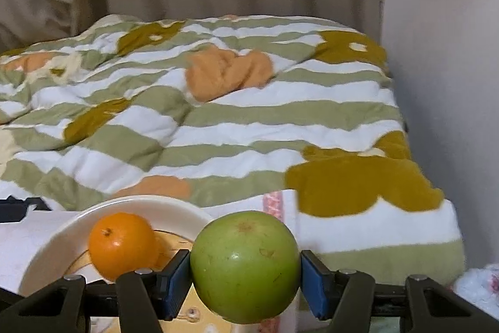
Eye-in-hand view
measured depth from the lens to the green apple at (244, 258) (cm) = 11.8
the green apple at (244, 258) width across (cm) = 4.3
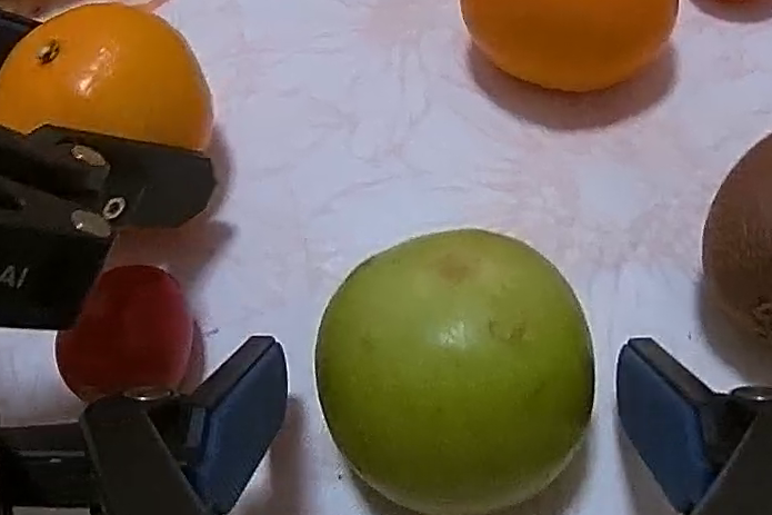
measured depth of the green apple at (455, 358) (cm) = 13.2
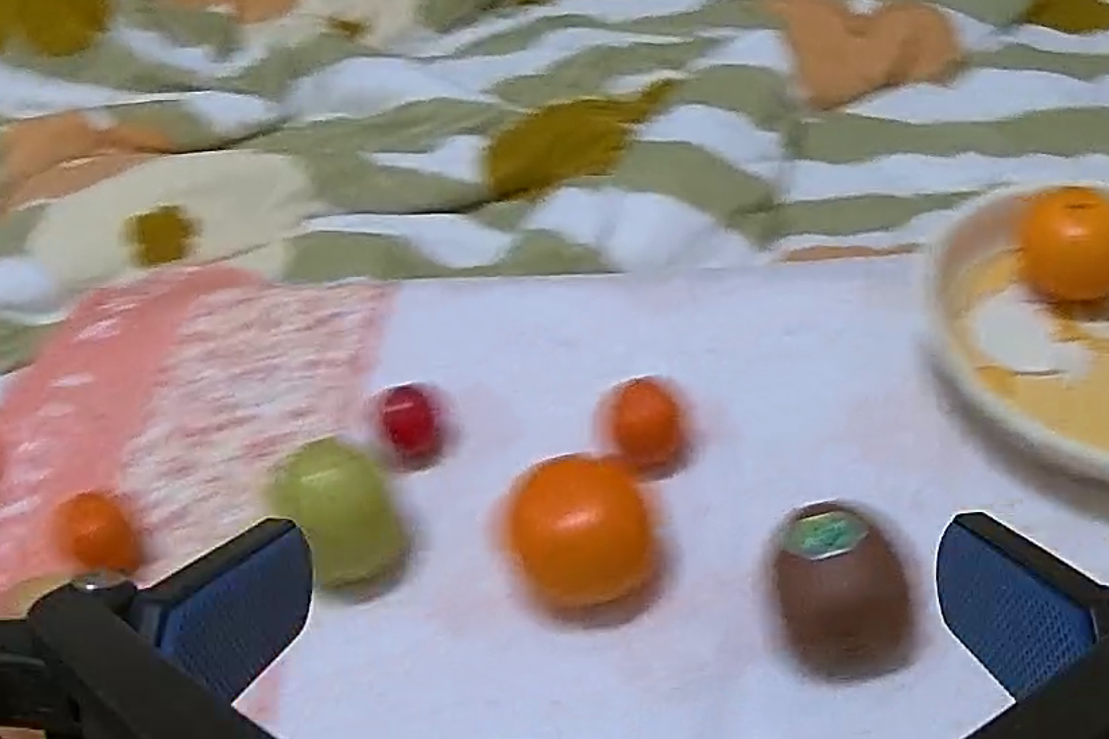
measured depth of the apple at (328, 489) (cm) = 35.3
